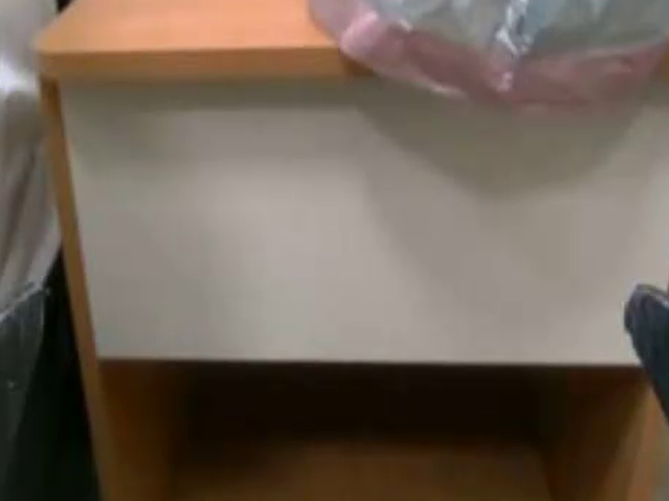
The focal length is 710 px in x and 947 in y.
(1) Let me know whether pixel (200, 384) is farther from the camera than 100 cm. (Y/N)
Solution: N
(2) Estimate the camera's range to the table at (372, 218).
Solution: 16.5 in
